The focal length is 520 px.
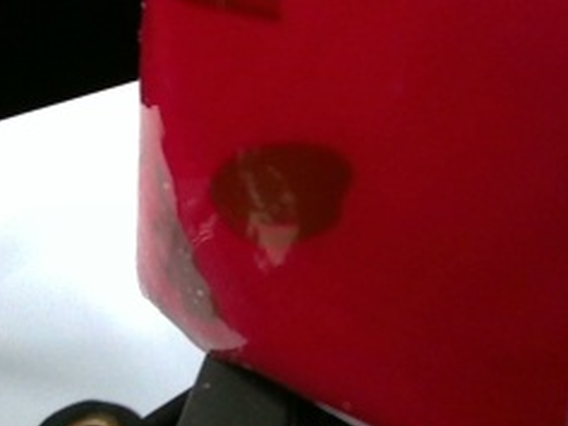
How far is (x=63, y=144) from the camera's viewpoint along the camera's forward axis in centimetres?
32.6

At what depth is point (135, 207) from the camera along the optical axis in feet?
0.886

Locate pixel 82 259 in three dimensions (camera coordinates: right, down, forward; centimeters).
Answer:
(-9.5, 2.2, 23.9)

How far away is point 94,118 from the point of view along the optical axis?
0.354m

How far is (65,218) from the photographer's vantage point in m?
0.265

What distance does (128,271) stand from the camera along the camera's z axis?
232mm

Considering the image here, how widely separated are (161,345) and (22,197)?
144 millimetres

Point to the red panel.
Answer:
(375, 163)

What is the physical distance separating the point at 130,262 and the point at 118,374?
0.062 metres

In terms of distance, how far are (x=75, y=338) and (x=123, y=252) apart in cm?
5.1

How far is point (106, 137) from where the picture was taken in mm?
330

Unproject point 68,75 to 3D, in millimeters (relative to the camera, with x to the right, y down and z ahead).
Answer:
(-368, -235, 866)

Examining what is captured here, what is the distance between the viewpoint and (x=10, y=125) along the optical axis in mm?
354

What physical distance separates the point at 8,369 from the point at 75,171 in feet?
0.457

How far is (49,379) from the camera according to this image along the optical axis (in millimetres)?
188
